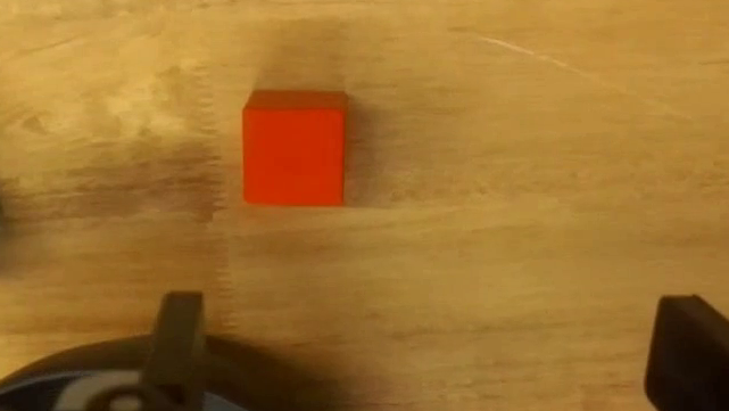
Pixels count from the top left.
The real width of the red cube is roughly 1.2 in.
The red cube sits 10.4 in from the camera.
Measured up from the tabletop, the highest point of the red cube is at 1.2 in.
